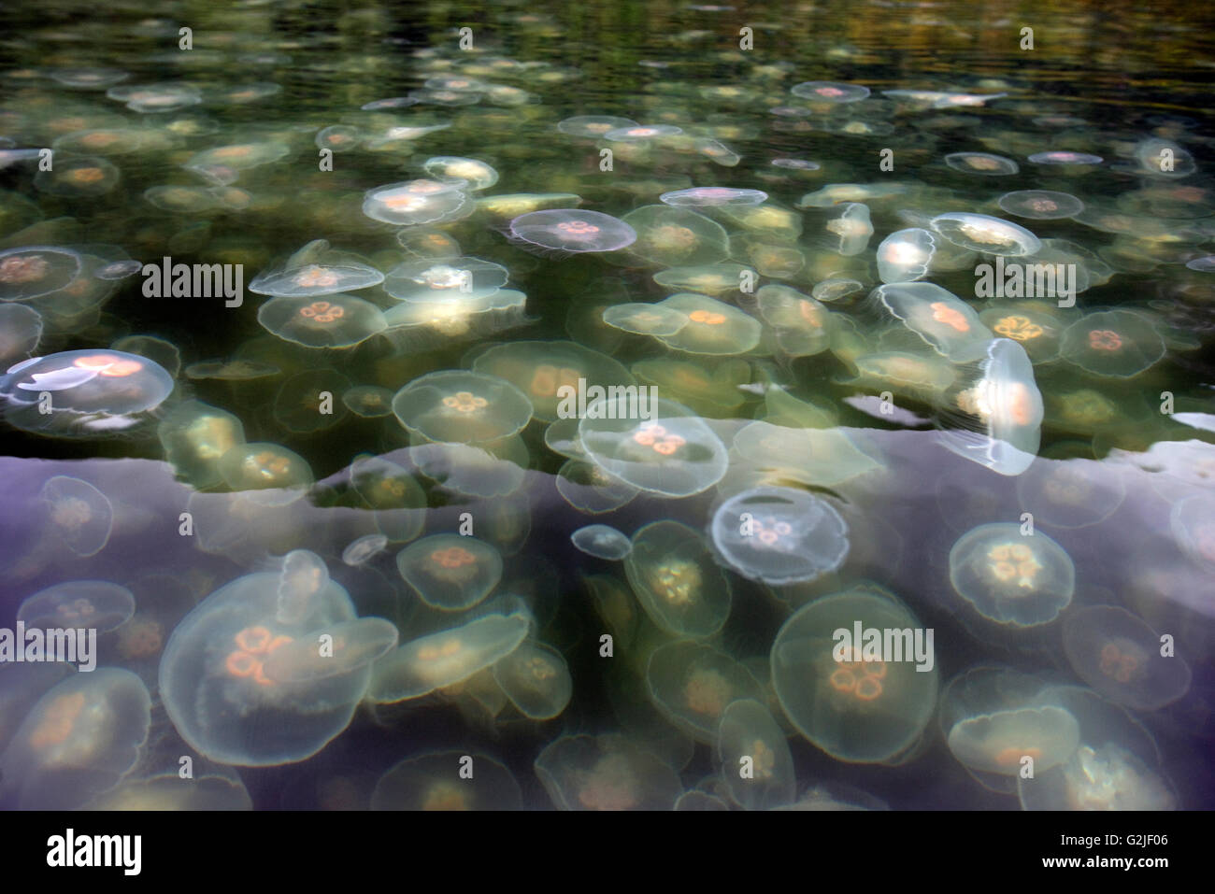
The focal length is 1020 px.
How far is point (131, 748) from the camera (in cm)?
109.9
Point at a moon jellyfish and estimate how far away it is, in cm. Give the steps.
Location: (242, 664)
Edges: (193, 747), (336, 585)
Size in pixels = sqrt((336 - 193)**2 + (747 - 585)**2) = 216 px
Real size ~ 24.5 cm
Depth = focal length * real size / size in pixels = 1020 * 24.5 / 216 = 115.7 cm
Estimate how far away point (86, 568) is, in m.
1.26
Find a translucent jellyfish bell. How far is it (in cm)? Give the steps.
Location: (854, 675)
Edges: (813, 602), (898, 755)
Size in pixels = sqrt((898 - 813)**2 + (755 - 602)**2) = 175 px
Real size ~ 20.4 cm
Depth = focal length * real size / size in pixels = 1020 * 20.4 / 175 = 118.9 cm
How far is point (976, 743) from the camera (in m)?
1.14
